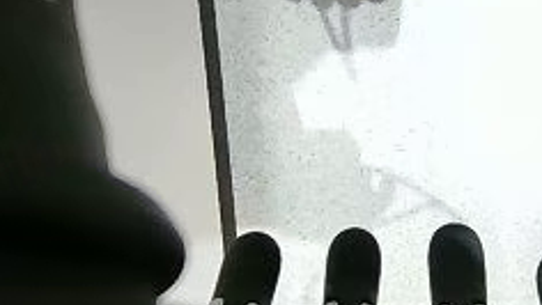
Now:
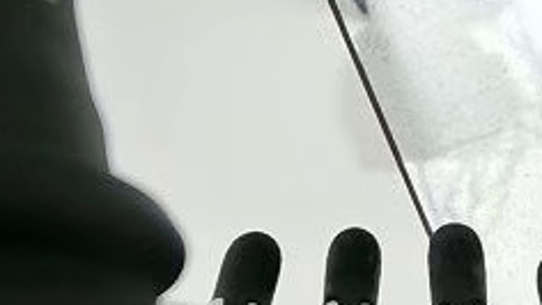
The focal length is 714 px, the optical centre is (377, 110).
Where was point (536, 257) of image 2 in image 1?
out of view
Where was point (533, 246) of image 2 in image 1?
out of view
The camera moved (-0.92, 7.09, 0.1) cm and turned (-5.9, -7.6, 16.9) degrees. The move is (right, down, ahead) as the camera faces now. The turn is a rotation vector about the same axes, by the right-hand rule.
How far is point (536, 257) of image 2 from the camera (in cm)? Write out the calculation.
In image 1: out of view, so can't triangulate
Depth by eye ≈ 65.1 cm
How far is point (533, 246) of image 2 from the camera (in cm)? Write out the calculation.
In image 1: out of view, so can't triangulate
Depth by eye ≈ 64.9 cm
